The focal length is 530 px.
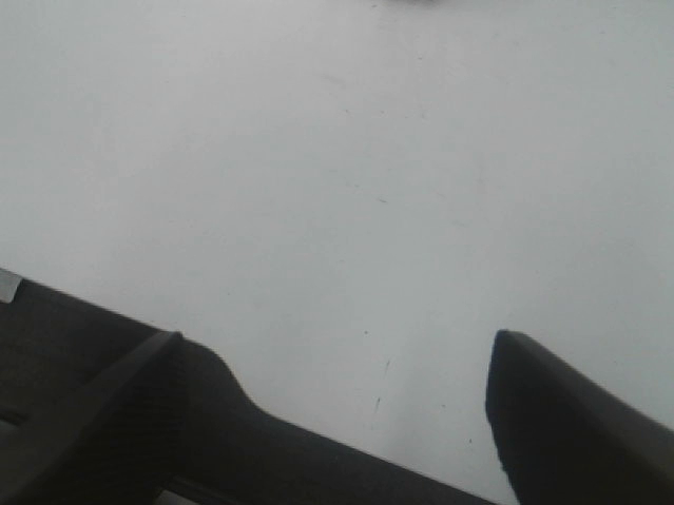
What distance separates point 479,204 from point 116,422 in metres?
0.333

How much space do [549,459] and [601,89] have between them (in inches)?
15.48

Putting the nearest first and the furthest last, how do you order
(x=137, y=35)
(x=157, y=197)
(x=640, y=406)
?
(x=640, y=406), (x=157, y=197), (x=137, y=35)

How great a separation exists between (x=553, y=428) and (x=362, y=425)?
10.15 inches

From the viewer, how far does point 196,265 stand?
37.2 centimetres

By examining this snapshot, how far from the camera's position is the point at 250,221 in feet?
1.246

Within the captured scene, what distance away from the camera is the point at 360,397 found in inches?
13.47

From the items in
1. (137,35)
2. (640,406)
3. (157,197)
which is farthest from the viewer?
(137,35)

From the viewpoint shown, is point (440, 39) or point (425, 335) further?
point (440, 39)

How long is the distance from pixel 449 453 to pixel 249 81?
0.307 meters

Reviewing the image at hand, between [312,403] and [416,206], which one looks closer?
[312,403]

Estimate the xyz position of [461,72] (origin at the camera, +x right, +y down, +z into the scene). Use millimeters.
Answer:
(99, -144, 416)

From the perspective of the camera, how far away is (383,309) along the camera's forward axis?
359mm

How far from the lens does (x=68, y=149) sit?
0.402m

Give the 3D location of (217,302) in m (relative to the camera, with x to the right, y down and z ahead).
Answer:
(-0.082, 0.034, 0.364)

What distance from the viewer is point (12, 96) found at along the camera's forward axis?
0.417 metres

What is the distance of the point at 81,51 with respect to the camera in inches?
16.86

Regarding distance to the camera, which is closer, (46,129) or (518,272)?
(518,272)

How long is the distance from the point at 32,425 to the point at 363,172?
0.330 meters

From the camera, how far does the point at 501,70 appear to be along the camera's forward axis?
0.416 metres

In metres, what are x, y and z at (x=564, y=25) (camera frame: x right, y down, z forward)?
(0.186, -0.186, 0.428)

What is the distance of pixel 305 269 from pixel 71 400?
285 millimetres

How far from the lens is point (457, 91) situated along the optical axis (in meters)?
0.411
